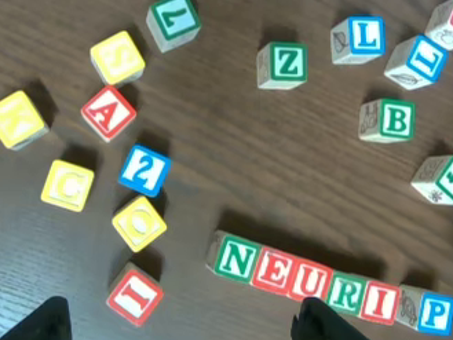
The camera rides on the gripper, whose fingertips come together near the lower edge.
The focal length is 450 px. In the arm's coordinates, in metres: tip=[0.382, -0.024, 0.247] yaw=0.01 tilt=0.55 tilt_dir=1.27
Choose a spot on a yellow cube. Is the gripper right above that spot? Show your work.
Yellow cube: at (138, 222)
Spot straight below the gripper: (118, 231)
Offset right in the image ≈ 0.014 m
Offset up in the image ≈ 0.007 m
Image right, in the arm's axes = (cos(yaw), sin(yaw)) = (cos(0.01), sin(0.01)) = (1.000, 0.010)
Image up, in the arm's axes = (-sin(yaw), cos(yaw)) = (-0.010, 1.000)
Move = offset right * image right + offset up * image up = 0.014 * (1.000, 0.010) + 0.007 * (-0.010, 1.000) = (0.014, 0.007) m
Goal = tip + move = (0.382, -0.024) + (0.014, 0.007) = (0.396, -0.017) m
Distance to move = sqrt(0.014^2 + 0.007^2) = 0.016 m
Lined up (within 0.02 m)? 0.016 < 0.02, so yes
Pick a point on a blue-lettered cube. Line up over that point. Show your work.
Blue-lettered cube: at (419, 57)
Spot straight below the gripper: (118, 231)
Offset right in the image ≈ 0.236 m
Offset up in the image ≈ 0.140 m
Image right, in the arm's axes = (cos(yaw), sin(yaw)) = (cos(0.01), sin(0.01)) = (1.000, 0.010)
Image up, in the arm's axes = (-sin(yaw), cos(yaw)) = (-0.010, 1.000)
Move = offset right * image right + offset up * image up = 0.236 * (1.000, 0.010) + 0.140 * (-0.010, 1.000) = (0.235, 0.142) m
Goal = tip + move = (0.382, -0.024) + (0.235, 0.142) = (0.617, 0.118) m
Distance to move = sqrt(0.235^2 + 0.142^2) = 0.275 m
Lined up before moving (within 0.02 m)? 0.275 >= 0.02, so no
